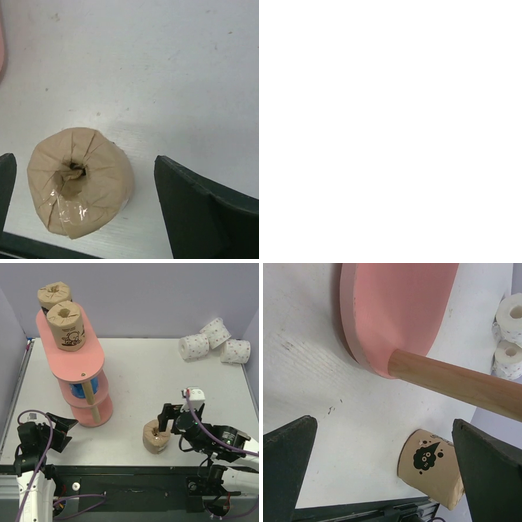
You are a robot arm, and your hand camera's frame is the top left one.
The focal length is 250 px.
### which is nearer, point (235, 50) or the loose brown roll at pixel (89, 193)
loose brown roll at pixel (89, 193)

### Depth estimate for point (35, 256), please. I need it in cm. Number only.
33.9

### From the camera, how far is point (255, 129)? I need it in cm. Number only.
35.6

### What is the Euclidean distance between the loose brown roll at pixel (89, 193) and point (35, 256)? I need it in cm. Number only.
18.2

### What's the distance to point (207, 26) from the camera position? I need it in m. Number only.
0.389

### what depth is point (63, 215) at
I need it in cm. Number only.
23.4

